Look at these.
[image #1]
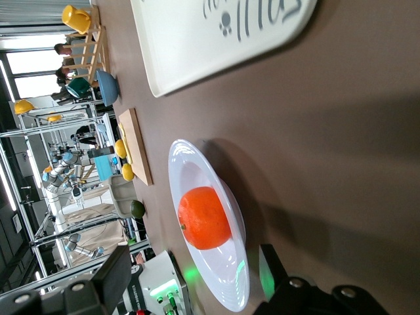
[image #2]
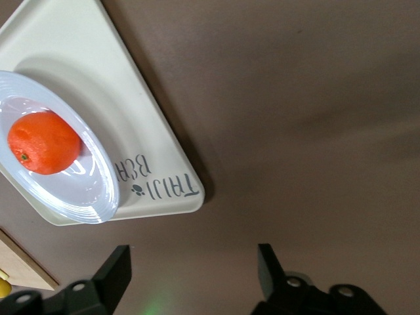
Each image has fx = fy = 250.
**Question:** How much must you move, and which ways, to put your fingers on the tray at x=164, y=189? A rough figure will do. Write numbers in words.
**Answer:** Left five centimetres / up zero centimetres / forward sixteen centimetres

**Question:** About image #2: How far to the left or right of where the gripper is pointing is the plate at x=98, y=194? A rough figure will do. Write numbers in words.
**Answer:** Left fourteen centimetres

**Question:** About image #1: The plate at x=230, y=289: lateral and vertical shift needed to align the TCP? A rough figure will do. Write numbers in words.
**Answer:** Right three centimetres / down eleven centimetres

